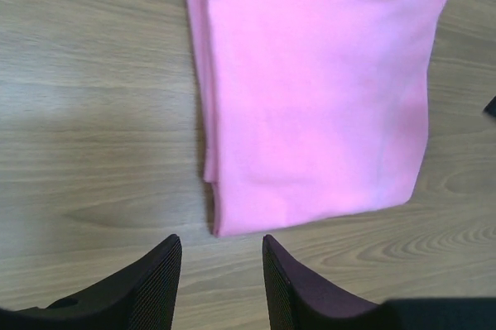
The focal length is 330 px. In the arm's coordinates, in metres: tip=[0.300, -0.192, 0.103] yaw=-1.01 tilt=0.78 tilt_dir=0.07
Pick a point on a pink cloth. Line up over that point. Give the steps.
Pink cloth: pixel (312, 84)
Spot straight below the gripper: (170, 201)
Offset right in the image ~ 0.108 m
Offset up in the image ~ 0.083 m
Image right, in the arm's axes = (cos(yaw), sin(yaw)) = (cos(-1.01), sin(-1.01)) = (0.532, -0.847)
Image up, in the arm's axes = (-sin(yaw), cos(yaw)) = (0.847, 0.532)
Move = offset right * image right + offset up * image up = 0.108 * (0.532, -0.847) + 0.083 * (0.847, 0.532) = (0.128, -0.047) m
Target = tip + move = (0.300, -0.192) + (0.128, -0.047) = (0.428, -0.239) m
Length of the move = sqrt(0.128**2 + (-0.047)**2) = 0.136 m
Lined up already (within 0.02 m)? 0.136 >= 0.02, so no
